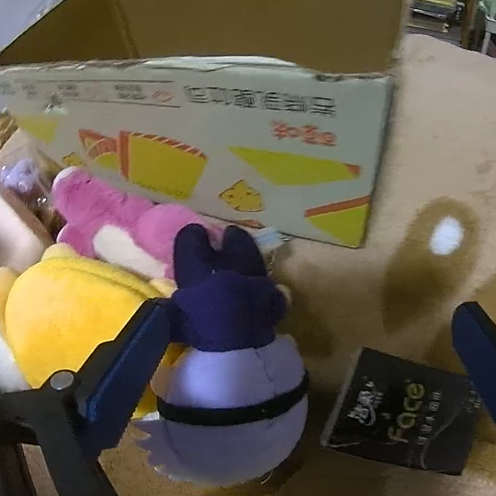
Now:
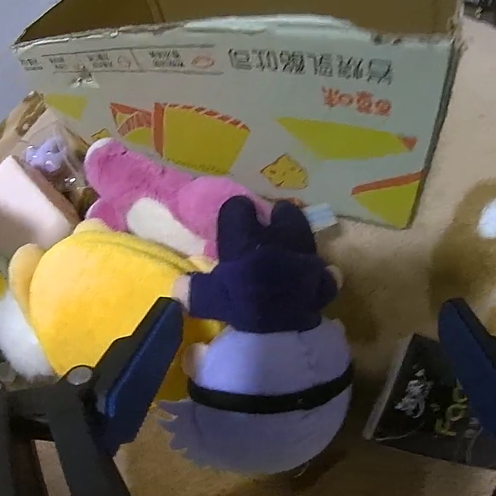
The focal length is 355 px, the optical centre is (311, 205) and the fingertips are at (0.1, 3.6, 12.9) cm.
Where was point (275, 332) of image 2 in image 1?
[234, 350]
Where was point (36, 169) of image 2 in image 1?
[9, 190]
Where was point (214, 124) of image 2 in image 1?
[174, 152]
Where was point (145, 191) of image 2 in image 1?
[108, 218]
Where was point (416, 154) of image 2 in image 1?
[362, 180]
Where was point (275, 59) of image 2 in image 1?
[227, 95]
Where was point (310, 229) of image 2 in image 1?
[259, 252]
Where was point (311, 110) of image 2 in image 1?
[262, 141]
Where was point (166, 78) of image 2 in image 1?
[130, 109]
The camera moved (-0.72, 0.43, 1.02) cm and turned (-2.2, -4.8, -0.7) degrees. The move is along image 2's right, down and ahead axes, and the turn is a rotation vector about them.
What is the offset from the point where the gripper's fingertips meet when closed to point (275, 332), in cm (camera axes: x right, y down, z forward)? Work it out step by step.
Match in image 1: (234, 350)
Lens distortion: too large to triangulate
Depth ≈ 10.5 cm
Right of the camera ≈ -1.1 cm
Down from the camera ≈ 4.0 cm
Offset = (right, down, depth) - fingertips = (-1.1, 4.0, 10.5) - (0.1, 3.6, 12.9) = (-1.2, 0.4, -2.4) cm
Between the fingers? yes
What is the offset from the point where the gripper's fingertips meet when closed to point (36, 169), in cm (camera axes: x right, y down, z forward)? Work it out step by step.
Match in image 1: (9, 190)
Lens distortion: too large to triangulate
Depth ≈ 20.3 cm
Right of the camera ≈ -20.2 cm
Down from the camera ≈ -2.6 cm
Offset = (right, down, depth) - fingertips = (-20.2, -2.6, 20.3) - (0.1, 3.6, 12.9) = (-20.3, -6.2, 7.4) cm
Between the fingers? no
